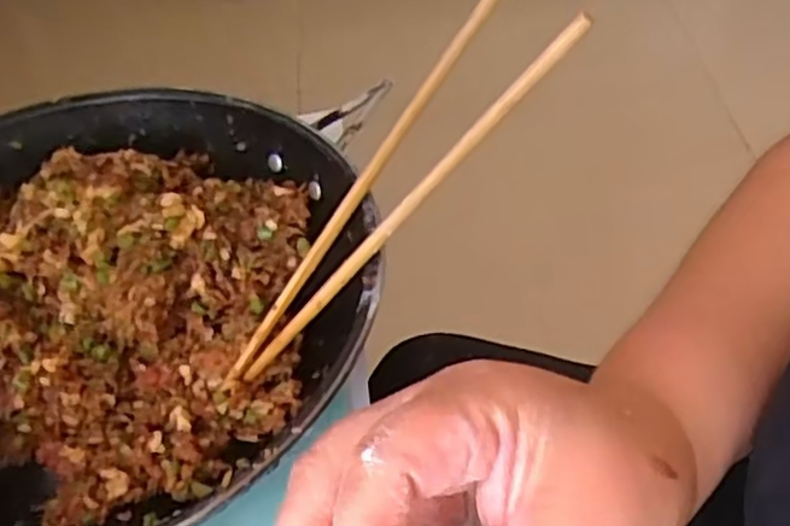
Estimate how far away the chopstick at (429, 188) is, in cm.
37.4
